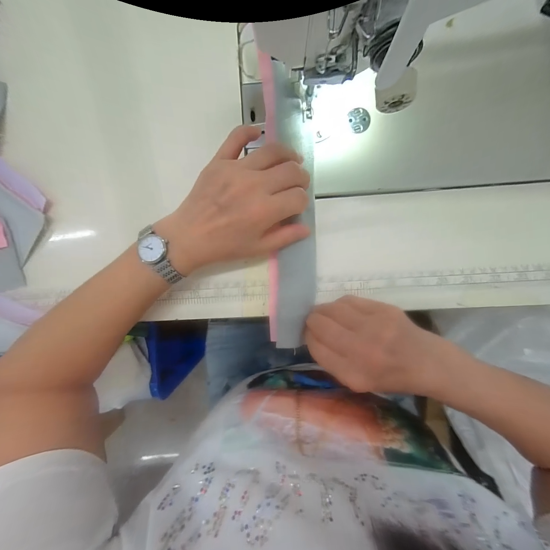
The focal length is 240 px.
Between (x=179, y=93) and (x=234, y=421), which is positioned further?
(x=179, y=93)

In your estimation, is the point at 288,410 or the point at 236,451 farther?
the point at 288,410

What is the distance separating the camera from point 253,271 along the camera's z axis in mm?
261

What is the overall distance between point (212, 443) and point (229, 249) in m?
0.15

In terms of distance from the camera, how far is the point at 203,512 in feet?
0.51

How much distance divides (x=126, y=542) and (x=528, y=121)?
0.47m

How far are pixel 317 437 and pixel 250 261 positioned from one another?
168 mm

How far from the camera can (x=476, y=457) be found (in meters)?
0.40

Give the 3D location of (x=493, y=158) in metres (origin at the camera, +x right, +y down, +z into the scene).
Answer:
(0.238, -0.128, 0.266)

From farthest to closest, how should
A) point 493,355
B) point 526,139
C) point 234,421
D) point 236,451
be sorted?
point 493,355
point 526,139
point 234,421
point 236,451

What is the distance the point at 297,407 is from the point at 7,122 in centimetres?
41.6

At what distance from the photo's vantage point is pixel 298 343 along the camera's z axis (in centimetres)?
24.1

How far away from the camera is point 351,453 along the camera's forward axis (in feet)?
0.60

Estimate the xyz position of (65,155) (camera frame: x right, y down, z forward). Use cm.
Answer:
(-29.8, -17.0, 34.8)

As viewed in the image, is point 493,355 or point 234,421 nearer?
point 234,421

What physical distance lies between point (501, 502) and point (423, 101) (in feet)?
1.17

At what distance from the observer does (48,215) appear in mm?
265

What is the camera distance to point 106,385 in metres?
0.48

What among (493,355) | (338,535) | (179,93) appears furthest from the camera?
(179,93)

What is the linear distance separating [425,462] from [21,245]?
0.43 meters

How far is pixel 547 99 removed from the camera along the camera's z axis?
0.760 ft

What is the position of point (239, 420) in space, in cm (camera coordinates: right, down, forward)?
(-2.9, 12.0, 20.2)

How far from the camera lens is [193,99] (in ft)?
2.05
